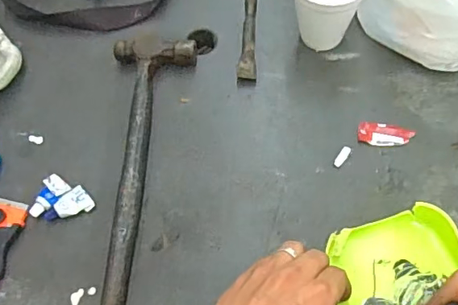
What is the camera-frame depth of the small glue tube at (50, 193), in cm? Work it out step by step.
Edges: (64, 180), (29, 215)
Physical size across the view ≈ 4.9 cm
Apparent size = √((64 - 29)² + (215 - 180)²) = 49 px
Focal length ≈ 490 px
Depth = focal length · physical size / apparent size = 490 · 4.9 / 49 = 49.0 cm
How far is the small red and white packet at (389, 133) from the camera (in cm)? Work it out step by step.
Edges: (357, 130), (413, 137)
Physical size across the view ≈ 5.7 cm
Apparent size = √((413 - 357)² + (137 - 130)²) = 56 px
Depth = focal length · physical size / apparent size = 490 · 5.7 / 56 = 49.9 cm
